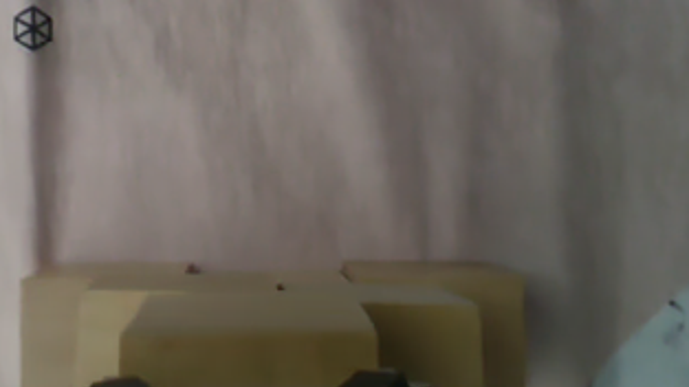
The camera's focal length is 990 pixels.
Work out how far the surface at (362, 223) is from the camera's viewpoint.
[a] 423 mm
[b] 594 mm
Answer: a
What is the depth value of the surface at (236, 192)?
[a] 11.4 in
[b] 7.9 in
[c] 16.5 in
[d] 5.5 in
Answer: c
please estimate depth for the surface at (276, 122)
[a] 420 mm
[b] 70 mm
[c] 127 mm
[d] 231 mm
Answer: a
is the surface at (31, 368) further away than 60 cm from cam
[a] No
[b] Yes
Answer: a
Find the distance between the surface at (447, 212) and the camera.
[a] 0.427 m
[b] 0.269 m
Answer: a
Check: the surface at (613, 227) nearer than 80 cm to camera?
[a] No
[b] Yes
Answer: b
